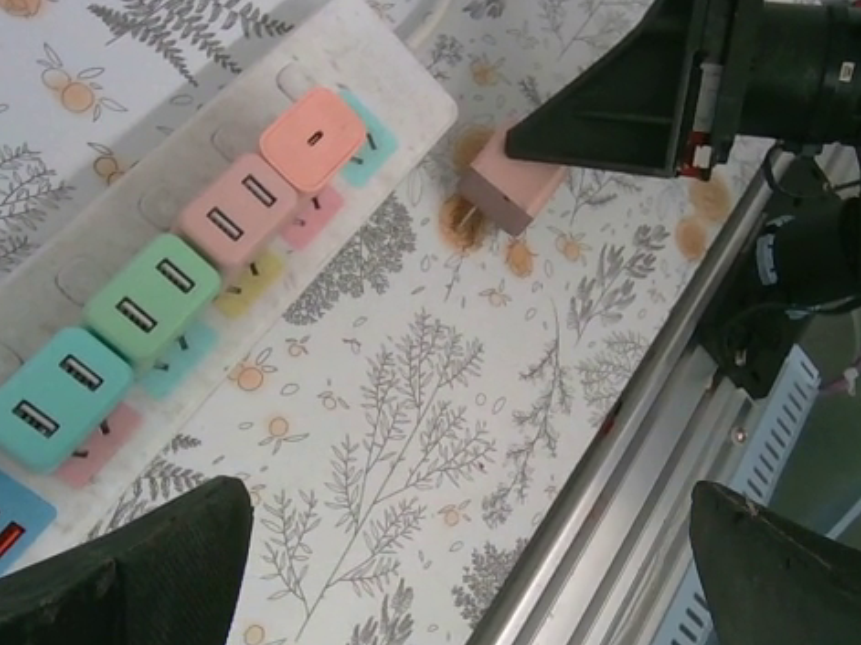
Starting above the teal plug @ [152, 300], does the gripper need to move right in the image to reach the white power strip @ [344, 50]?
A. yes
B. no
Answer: A
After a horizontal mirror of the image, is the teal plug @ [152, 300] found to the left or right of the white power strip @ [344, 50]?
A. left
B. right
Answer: B
